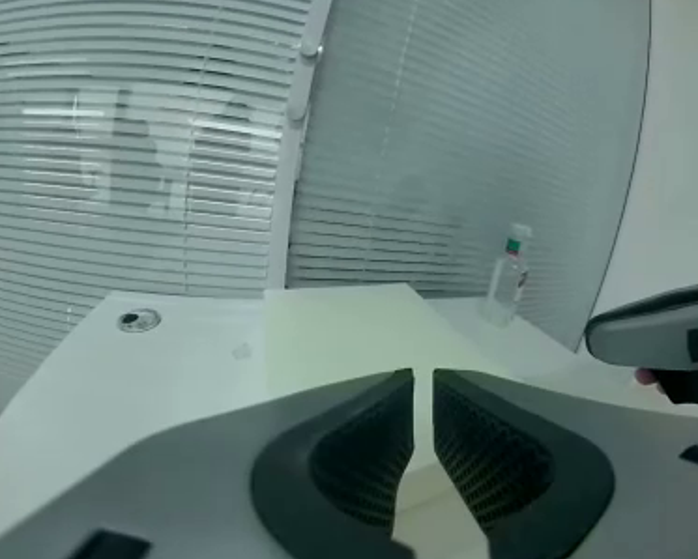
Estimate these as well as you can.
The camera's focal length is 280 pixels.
- Guess how far the spot at pixel (274, 171) is from the lens.
A) 68.1 cm
B) 48.1 cm
- B
- 20 cm: is the spot at pixel (420, 79) farther than that from the camera?
A) No
B) Yes
- B
- Which has the lower depth value, the spot at pixel (549, 408) or the spot at pixel (607, 285)?
A) the spot at pixel (607, 285)
B) the spot at pixel (549, 408)
- B
- So how far away from us is the spot at pixel (552, 315) in this picture?
A) 81.6 cm
B) 123.5 cm
C) 54.0 cm
D) 35.7 cm
- A
- In the actual world, the spot at pixel (549, 408) is how far from the spot at pixel (607, 285)?
A) 121.5 cm
B) 67.4 cm
C) 219.0 cm
- A
- Please report the distance between the lens and the spot at pixel (541, 281).
A) 320.2 cm
B) 153.8 cm
C) 73.9 cm
- C
- Estimate the distance that separates the spot at pixel (274, 171) and the spot at pixel (541, 281).
A) 47.8 cm
B) 79.3 cm
- B
